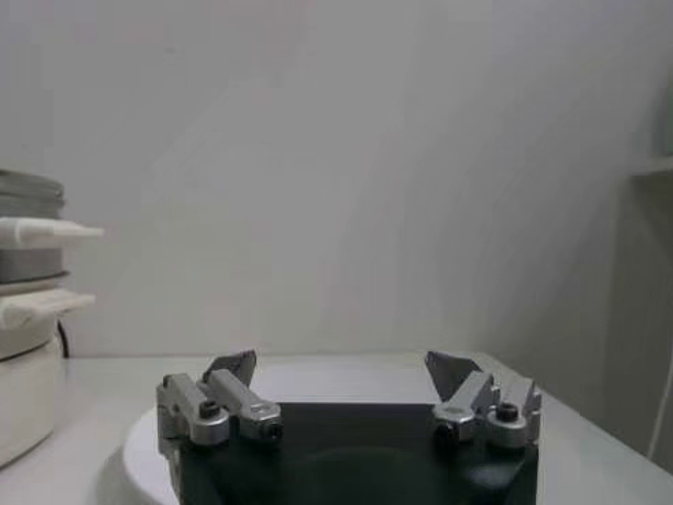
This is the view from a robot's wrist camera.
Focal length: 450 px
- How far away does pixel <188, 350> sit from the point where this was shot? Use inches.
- approximately 27.6 inches
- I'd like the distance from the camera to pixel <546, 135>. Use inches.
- approximately 28.8 inches
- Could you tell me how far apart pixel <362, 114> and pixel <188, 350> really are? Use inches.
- approximately 18.1 inches
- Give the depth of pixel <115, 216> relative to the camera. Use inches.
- approximately 26.5 inches
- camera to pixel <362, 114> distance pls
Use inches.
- approximately 27.5 inches
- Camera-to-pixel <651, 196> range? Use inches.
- approximately 30.0 inches
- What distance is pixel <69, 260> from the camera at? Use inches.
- approximately 26.5 inches
